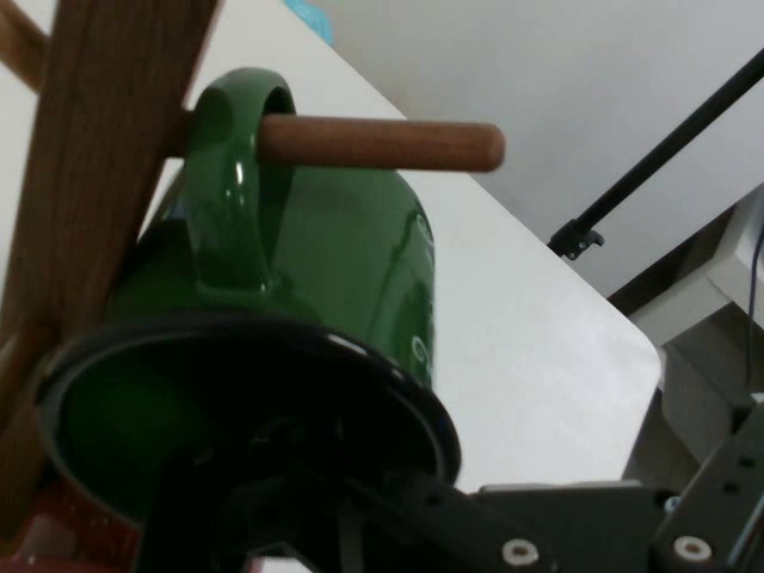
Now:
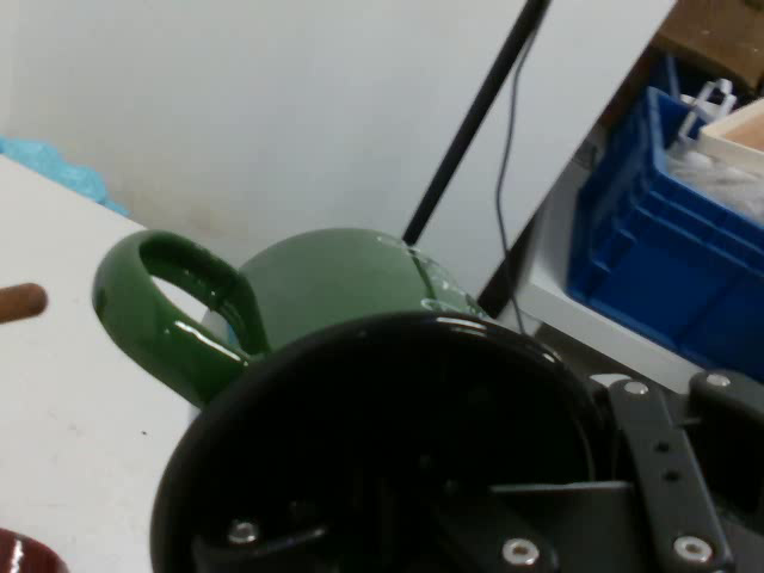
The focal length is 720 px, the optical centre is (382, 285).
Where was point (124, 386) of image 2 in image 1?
hidden
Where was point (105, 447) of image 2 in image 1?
hidden
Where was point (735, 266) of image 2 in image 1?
out of view
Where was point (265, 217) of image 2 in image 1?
[463, 108]
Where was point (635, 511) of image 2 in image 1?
on the gripper
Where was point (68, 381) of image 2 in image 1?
hidden
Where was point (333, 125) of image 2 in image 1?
[573, 24]
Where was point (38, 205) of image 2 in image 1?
[277, 37]
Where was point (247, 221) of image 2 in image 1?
[443, 108]
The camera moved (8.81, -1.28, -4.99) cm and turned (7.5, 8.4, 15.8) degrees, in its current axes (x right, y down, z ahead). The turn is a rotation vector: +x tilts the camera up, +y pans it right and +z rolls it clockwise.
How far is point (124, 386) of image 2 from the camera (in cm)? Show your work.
Same point in image 1: hidden, so can't triangulate
Depth ≈ 53.8 cm
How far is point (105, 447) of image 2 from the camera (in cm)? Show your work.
Same point in image 1: hidden, so can't triangulate
Depth ≈ 49.8 cm
